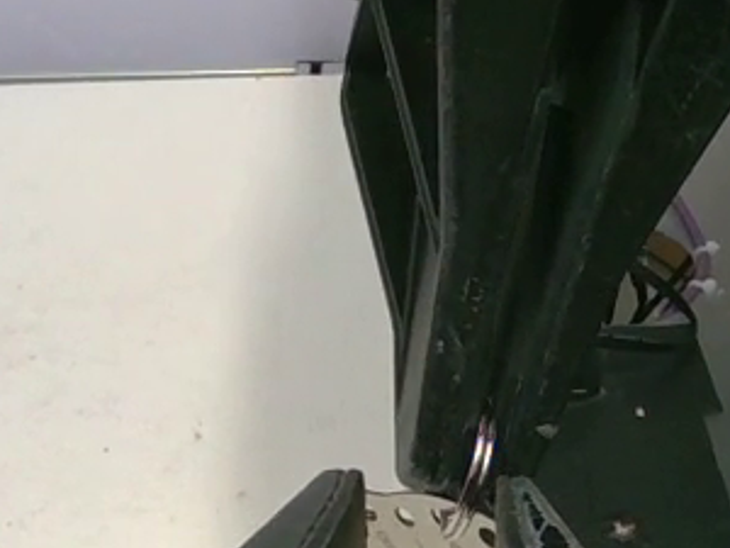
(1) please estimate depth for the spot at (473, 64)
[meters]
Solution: The depth is 0.136 meters.
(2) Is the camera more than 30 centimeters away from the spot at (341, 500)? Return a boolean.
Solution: False
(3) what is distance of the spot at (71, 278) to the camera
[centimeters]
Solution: Around 61.2 centimeters.
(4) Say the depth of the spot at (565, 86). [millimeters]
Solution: 152 millimeters from the camera.
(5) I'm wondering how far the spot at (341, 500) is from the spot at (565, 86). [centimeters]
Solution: Approximately 6.7 centimeters.
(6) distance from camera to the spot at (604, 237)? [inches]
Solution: The depth is 5.6 inches.
